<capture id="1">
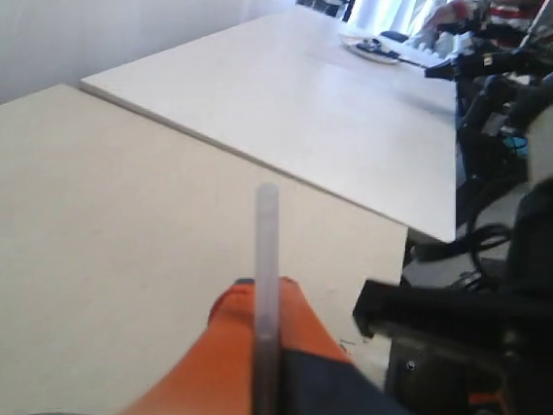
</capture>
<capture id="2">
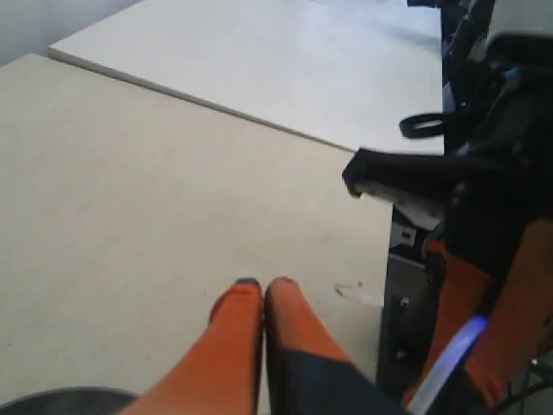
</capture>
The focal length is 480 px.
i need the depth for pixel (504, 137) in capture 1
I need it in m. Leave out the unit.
1.294
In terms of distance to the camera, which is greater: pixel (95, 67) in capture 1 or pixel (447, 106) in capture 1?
pixel (447, 106) in capture 1
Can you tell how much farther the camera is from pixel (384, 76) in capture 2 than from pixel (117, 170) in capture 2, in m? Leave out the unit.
0.447
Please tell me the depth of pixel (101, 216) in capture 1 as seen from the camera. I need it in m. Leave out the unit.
0.617
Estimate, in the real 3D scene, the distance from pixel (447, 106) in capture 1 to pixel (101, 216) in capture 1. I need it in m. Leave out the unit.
1.185
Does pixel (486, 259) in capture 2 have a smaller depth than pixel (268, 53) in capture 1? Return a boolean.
True
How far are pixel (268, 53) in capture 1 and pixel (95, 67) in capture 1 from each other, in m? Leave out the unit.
0.543
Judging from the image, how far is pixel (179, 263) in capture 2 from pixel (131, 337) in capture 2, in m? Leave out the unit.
0.106
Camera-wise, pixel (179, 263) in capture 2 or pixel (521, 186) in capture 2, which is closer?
pixel (521, 186) in capture 2
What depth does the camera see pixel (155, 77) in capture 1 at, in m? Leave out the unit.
1.020
